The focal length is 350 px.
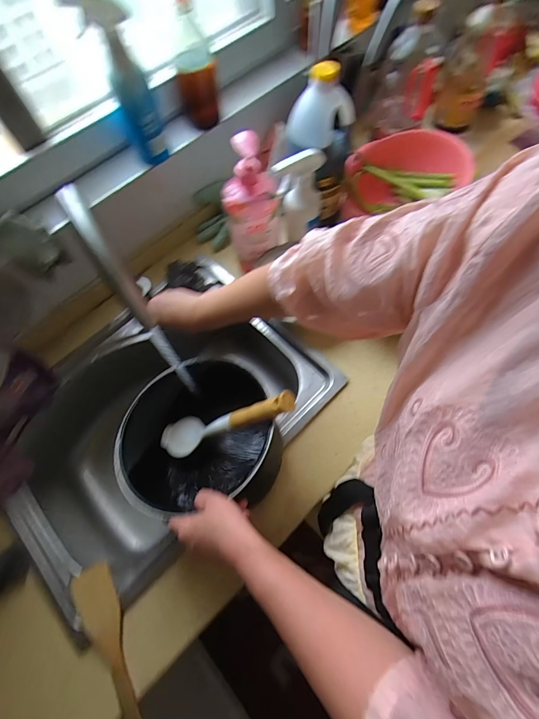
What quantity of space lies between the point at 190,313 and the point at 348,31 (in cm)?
74.2

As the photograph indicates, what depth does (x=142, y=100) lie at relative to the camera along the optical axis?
0.522 metres

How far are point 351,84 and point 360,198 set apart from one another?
0.248 metres

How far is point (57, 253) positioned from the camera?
57.0 cm

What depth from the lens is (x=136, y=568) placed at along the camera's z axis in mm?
539

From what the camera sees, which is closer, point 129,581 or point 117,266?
point 117,266

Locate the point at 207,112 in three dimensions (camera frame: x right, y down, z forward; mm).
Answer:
(-111, -442, 618)

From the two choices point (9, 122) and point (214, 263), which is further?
point (214, 263)

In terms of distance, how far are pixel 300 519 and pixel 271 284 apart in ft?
1.221

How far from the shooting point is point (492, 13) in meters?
0.671

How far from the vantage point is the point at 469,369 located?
23.3 cm

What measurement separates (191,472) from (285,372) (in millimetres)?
329

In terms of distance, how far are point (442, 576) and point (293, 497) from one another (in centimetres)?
36.2

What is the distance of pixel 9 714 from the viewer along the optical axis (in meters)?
0.492

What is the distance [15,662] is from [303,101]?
972mm

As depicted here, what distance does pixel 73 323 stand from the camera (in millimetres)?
696

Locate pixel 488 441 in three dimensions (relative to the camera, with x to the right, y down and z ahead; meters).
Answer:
(0.133, 0.050, 0.211)

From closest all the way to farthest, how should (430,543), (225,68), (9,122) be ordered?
(430,543), (9,122), (225,68)

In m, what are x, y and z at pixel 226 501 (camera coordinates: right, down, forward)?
(-0.050, 0.167, 0.407)

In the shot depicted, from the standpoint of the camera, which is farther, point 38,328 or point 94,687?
point 38,328

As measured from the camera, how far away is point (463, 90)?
80.1cm

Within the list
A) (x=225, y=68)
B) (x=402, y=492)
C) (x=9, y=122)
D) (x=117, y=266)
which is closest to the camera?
(x=402, y=492)

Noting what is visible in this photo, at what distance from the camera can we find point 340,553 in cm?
43.2
